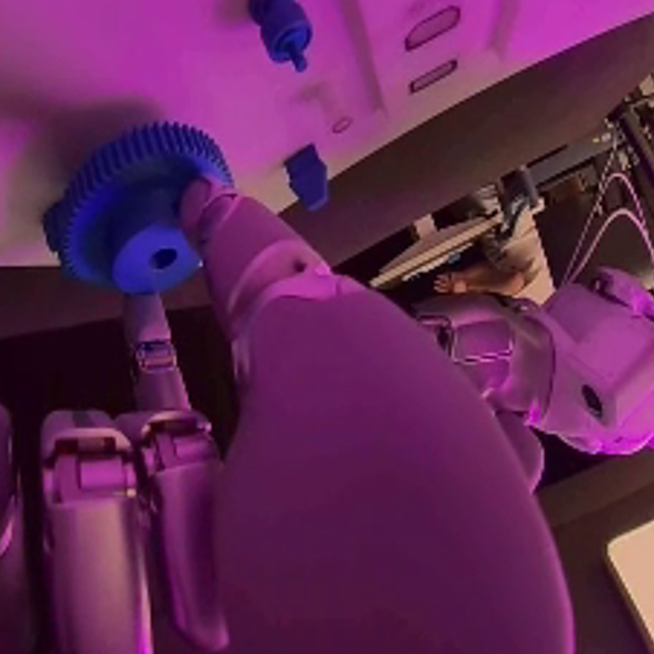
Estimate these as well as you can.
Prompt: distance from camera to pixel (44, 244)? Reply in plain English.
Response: The range from the camera to pixel (44, 244) is 0.144 metres.

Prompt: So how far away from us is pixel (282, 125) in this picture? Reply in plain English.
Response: In this image, the depth of pixel (282, 125) is roughly 0.172 metres.

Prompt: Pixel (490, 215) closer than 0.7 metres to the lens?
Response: No.

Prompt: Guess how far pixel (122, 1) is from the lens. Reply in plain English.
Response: The camera is separated from pixel (122, 1) by 0.075 metres.

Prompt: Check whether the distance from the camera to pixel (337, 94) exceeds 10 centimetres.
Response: Yes.

